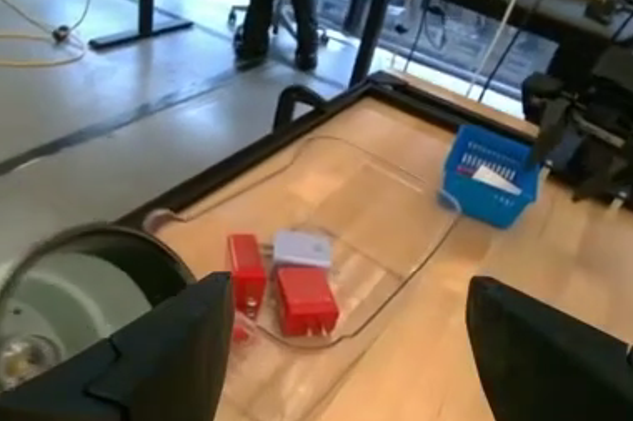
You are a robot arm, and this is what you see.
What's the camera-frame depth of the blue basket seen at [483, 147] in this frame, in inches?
The depth is 30.2in.
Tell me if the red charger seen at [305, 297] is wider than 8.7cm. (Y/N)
N
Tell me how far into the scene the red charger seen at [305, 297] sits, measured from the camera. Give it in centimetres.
The depth is 46.7cm.
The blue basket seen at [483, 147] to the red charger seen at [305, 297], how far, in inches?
About 16.8in apart.
